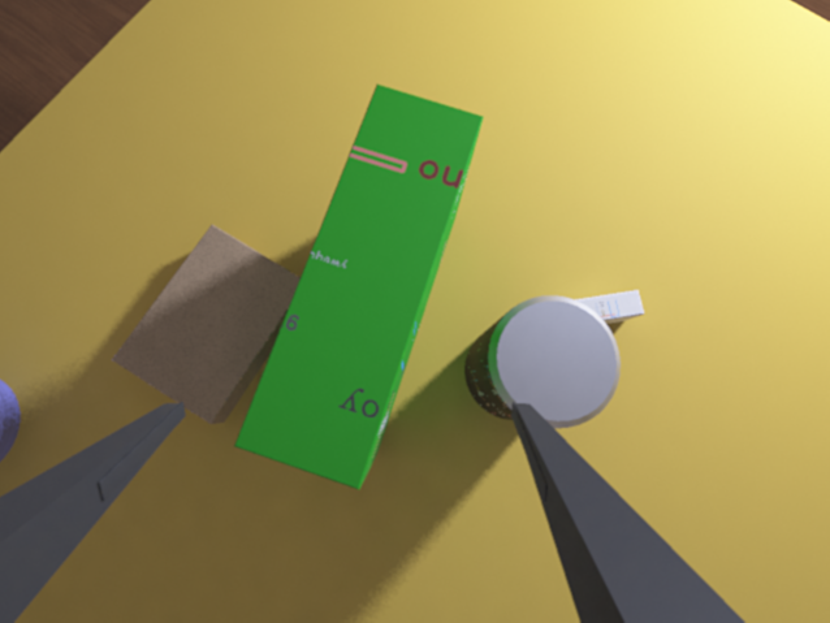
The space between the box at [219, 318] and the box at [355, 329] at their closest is 30mm.
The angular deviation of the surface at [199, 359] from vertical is 90 deg.
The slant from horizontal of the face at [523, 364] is 0 deg.
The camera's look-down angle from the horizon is 79 deg.
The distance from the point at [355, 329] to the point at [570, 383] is 120mm.
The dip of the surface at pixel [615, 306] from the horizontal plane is 0 deg.
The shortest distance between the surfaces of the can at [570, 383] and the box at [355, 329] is 42mm.
